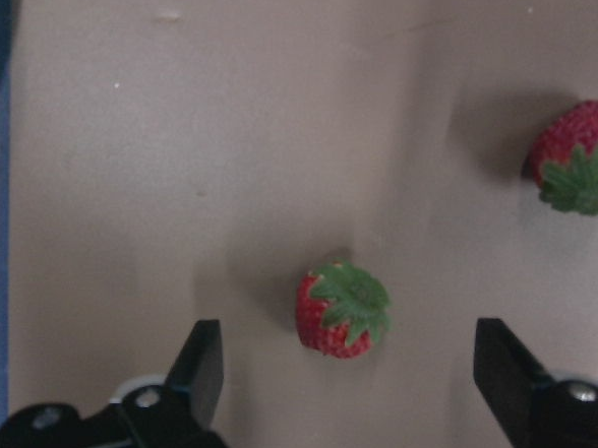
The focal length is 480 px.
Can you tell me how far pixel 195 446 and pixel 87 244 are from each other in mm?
104

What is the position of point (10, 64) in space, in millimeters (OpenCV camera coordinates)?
(-88, -49, 147)

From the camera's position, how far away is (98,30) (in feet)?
0.48

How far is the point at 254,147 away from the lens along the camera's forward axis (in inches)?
6.25

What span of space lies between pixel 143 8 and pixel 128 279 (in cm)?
8.9

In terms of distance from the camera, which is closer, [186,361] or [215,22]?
[186,361]

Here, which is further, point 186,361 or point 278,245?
point 278,245

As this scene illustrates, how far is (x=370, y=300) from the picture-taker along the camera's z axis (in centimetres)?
15.8

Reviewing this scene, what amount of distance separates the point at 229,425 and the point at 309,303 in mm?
68

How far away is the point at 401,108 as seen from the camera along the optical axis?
0.16 metres

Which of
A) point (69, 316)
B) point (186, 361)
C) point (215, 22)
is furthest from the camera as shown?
point (69, 316)

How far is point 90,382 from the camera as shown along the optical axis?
0.18 meters

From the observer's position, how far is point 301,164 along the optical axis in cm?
16.1

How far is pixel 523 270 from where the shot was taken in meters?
0.18

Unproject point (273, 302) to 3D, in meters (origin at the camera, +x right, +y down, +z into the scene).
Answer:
(-0.009, 0.029, 0.174)

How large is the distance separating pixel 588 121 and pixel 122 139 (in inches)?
5.78

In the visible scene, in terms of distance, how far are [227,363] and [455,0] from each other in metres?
0.15

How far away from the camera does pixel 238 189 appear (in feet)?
0.53

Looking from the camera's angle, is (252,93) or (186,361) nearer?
(186,361)

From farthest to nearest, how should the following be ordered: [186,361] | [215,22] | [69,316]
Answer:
[69,316] > [215,22] > [186,361]

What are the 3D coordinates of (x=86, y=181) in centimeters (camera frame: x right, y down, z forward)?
(-7.0, -1.4, 15.9)

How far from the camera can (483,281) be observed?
177 millimetres

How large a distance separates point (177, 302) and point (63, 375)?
0.05 metres
